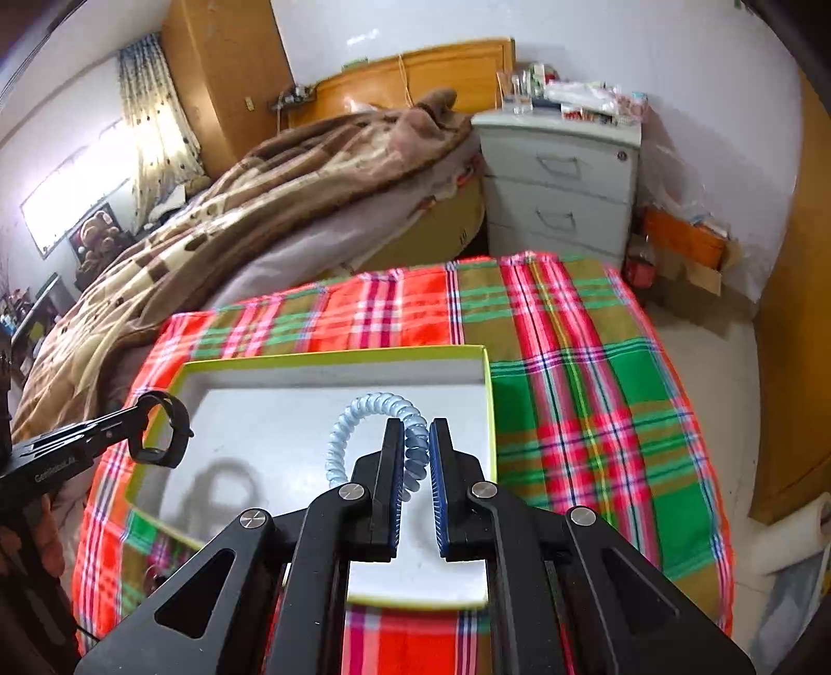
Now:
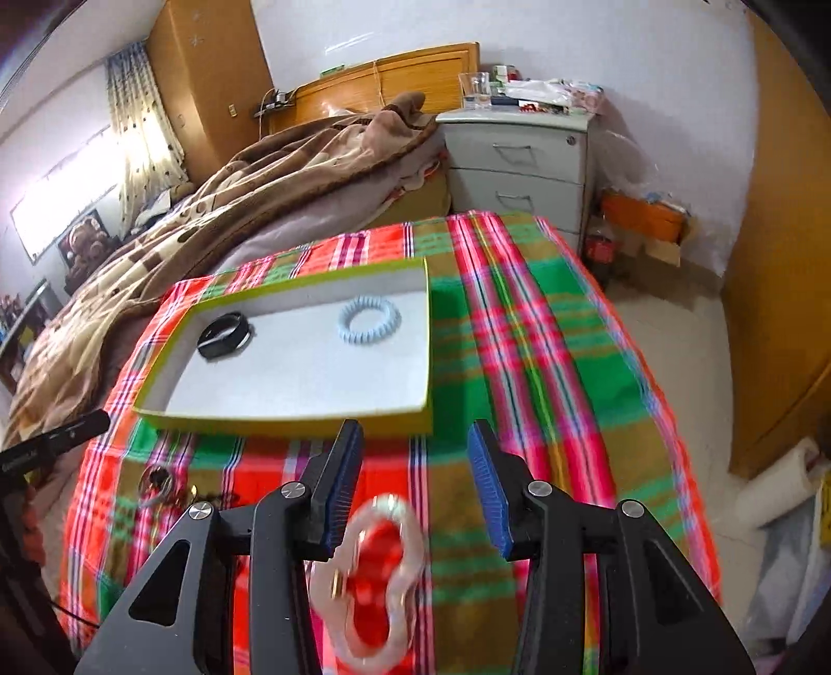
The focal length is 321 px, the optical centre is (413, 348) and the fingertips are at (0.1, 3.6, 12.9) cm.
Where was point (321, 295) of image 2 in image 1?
[344, 376]
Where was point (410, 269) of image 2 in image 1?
[463, 360]
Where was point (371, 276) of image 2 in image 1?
[411, 362]
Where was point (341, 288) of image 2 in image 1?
[370, 369]
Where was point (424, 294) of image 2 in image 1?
[482, 391]
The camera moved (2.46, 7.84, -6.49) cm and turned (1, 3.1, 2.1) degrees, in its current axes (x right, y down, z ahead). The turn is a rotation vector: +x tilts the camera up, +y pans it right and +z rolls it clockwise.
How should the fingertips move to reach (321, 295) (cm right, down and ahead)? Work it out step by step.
Same point in image 1: (344, 376)
Lens distortion: small
Corrected for the turn = (344, 376) rotated by (-1, -3.1, -2.1) degrees = (327, 385)
Disparity in y = 385 - 295 = 90 px
Pixels from centre = 385 - 348 = 37 px
Depth = (focal length * move down - pixels from centre * move ahead) / disparity = (321 * 7.84 - 37 * (-6.49)) / 90 = (2516.64 - (-240.13)) / 90 = 2756.77 / 90 = 30.6 cm
Right of the camera ~ -9.1 cm
Down from the camera ~ -5.3 cm
From the fingertips = (right, down, depth) - fingertips = (-9.1, -5.3, 30.6) - (0.1, 3.6, 12.9) = (-9.2, -8.9, 17.7) cm
Between the fingers? no
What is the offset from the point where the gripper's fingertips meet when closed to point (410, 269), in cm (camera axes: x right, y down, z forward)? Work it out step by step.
Same point in image 1: (463, 360)
Lens distortion: small
Corrected for the turn = (463, 360) rotated by (-1, -3.1, -2.1) degrees = (446, 364)
Disparity in y = 364 - 269 = 95 px
Pixels from centre = 364 - 348 = 16 px
Depth = (focal length * move down - pixels from centre * move ahead) / disparity = (321 * 7.84 - 16 * (-6.49)) / 95 = (2516.64 - (-103.84)) / 95 = 2620.48 / 95 = 27.6 cm
Right of the camera = (x - centre x) * depth / focal length = (410 - 413) * 27.6 / 321 = -0.3 cm
Down from the camera = (y - centre y) * depth / focal length = (269 - 348) * 27.6 / 321 = -6.8 cm
From the fingertips = (right, down, depth) - fingertips = (-0.3, -6.8, 27.6) - (0.1, 3.6, 12.9) = (-0.4, -10.4, 14.7) cm
Between the fingers? no
